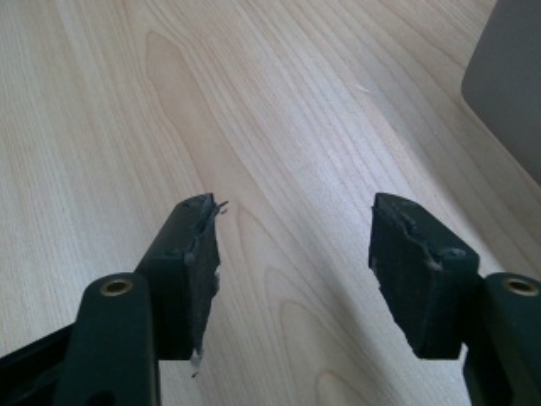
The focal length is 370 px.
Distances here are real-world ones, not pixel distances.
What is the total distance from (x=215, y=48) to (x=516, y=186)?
16.4 cm

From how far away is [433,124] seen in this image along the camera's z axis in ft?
0.558

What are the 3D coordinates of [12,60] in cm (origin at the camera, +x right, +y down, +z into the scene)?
(-16.1, -8.9, 22.5)

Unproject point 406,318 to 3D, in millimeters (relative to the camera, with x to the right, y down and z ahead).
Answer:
(31, 26, 83)

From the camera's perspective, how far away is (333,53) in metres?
0.192

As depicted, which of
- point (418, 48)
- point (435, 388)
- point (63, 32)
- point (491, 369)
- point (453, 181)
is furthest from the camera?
point (63, 32)

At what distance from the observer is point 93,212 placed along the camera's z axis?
0.179 m

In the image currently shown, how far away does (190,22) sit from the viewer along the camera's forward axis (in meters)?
0.215

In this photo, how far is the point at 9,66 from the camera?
224 millimetres

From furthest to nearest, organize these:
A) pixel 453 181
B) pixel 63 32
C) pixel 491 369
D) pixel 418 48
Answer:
pixel 63 32 > pixel 418 48 > pixel 453 181 > pixel 491 369

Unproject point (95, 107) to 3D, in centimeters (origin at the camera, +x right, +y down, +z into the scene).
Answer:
(-9.8, -5.3, 20.2)

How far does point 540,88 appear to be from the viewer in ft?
0.422

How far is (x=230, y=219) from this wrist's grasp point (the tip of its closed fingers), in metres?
0.061

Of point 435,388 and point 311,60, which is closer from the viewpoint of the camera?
point 435,388

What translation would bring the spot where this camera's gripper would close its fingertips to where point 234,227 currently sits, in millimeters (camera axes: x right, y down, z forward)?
(-23, 5, 54)

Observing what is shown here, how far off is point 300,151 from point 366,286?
68mm

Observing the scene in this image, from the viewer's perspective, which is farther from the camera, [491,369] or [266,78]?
[266,78]

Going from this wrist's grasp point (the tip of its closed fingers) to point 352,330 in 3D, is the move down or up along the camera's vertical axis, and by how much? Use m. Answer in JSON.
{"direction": "down", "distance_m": 0.044}

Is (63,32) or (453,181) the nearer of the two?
(453,181)

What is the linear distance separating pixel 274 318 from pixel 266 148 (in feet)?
0.259

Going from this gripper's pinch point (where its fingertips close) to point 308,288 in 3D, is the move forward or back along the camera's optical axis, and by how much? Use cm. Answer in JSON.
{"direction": "forward", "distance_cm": 4.0}

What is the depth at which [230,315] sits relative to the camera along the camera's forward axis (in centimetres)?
15.3

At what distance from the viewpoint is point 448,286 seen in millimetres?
71

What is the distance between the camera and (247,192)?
0.562 ft

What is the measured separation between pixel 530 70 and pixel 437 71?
5.5cm

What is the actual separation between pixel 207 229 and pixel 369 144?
10.8cm
